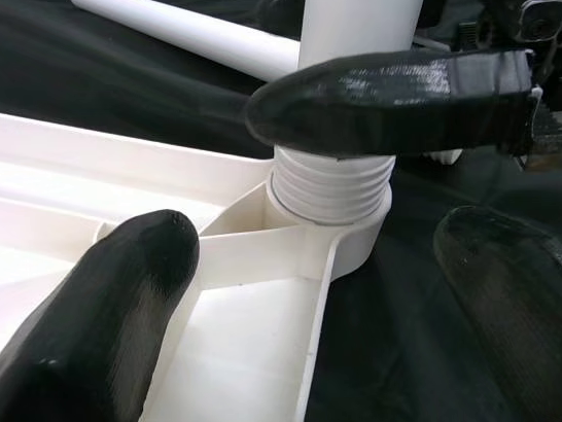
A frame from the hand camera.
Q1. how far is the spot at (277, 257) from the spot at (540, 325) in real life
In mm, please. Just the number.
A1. 129

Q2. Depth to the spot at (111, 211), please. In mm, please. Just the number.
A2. 224

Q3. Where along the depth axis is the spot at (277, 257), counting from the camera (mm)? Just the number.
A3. 187

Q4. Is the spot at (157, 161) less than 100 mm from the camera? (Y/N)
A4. N

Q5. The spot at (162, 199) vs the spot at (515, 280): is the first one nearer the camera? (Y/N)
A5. N

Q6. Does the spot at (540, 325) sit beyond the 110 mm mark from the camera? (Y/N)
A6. N

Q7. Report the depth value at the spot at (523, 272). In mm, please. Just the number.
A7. 70

